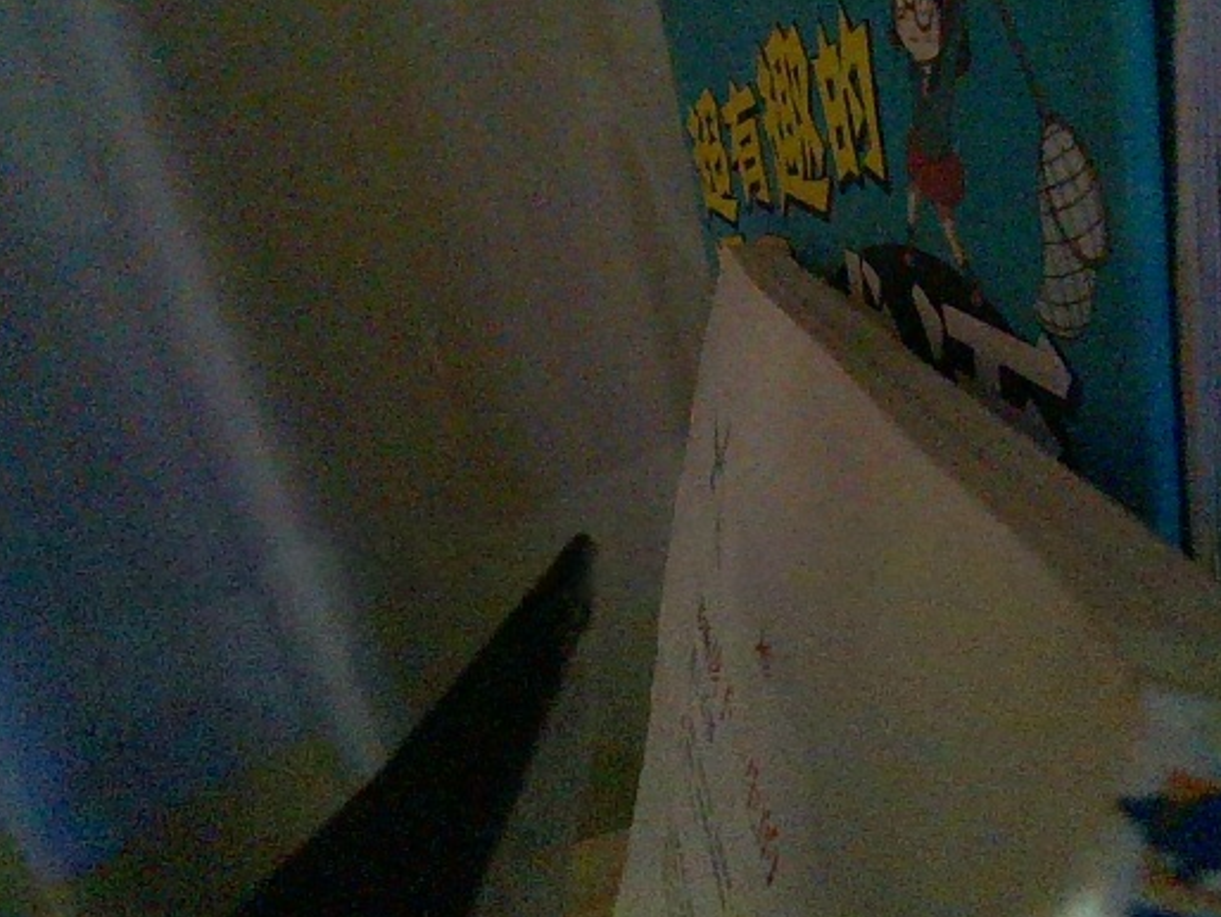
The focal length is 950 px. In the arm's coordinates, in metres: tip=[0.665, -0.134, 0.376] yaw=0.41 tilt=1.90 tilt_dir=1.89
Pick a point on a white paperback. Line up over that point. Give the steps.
White paperback: pixel (894, 671)
Where the gripper would land: (762, 674)
Error right in the picture ≈ 0.010 m
Error up in the picture ≈ -0.027 m
Picture right, in the arm's axes = (cos(yaw), sin(yaw)) = (cos(0.41), sin(0.41)) = (0.917, 0.399)
Picture up, in the arm's axes = (-sin(yaw), cos(yaw)) = (-0.399, 0.917)
Move = error right × picture right + error up × picture up = 0.010 × (0.917, 0.399) + (-0.027) × (-0.399, 0.917) = (0.020, -0.021) m
New position = tip + move = (0.665, -0.134) + (0.020, -0.021) = (0.685, -0.155) m
Length of the move = √(0.020² + (-0.021)²) = 0.029 m
Already lined up (within 0.02 m)? 0.029 ≥ 0.02, so no
